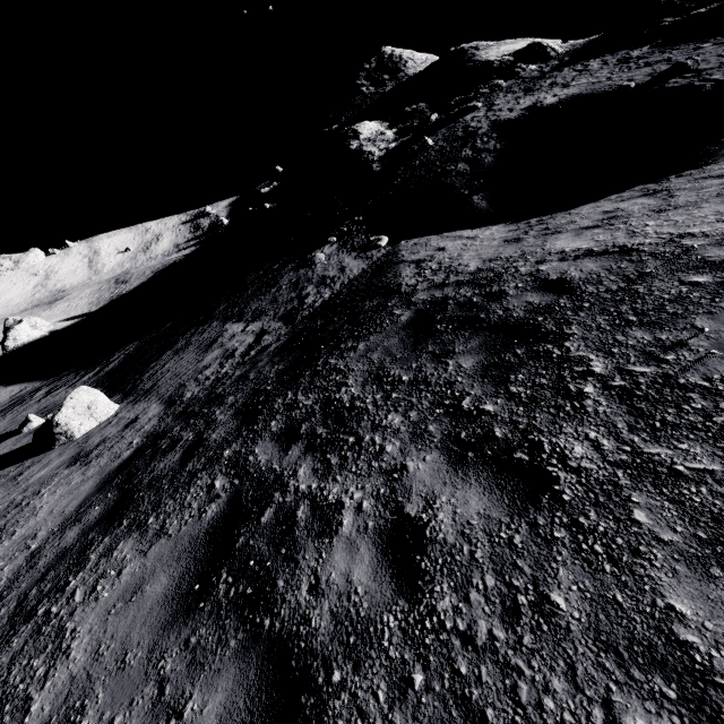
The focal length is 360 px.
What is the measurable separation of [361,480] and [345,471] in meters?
0.26

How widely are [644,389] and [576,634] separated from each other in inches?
79.7

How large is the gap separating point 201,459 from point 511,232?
8851 millimetres

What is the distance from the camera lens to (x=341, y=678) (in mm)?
2168

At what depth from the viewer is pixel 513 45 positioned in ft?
95.0

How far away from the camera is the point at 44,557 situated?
15.8 feet

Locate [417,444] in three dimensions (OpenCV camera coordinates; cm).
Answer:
(55, 80, 354)

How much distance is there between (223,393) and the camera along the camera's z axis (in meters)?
7.55

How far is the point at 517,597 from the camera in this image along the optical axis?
2129 millimetres

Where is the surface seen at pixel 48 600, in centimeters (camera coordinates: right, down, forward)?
(-335, 254, 387)

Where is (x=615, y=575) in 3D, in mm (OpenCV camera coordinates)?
(1418, 1191, 2021)

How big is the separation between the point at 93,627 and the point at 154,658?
98 centimetres

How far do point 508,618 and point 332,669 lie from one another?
112 cm

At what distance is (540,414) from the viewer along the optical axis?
3.22 meters

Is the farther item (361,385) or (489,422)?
(361,385)

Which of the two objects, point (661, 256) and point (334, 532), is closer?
point (334, 532)

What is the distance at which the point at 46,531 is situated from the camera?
5.48 meters

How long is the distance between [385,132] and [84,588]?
29848 millimetres

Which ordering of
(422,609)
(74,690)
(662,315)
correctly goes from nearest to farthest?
1. (422,609)
2. (74,690)
3. (662,315)

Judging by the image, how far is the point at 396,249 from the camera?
12719 mm

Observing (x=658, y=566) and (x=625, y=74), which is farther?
(x=625, y=74)

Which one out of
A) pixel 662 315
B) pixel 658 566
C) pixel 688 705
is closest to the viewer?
pixel 688 705

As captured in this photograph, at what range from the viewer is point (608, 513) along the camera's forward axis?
7.56ft
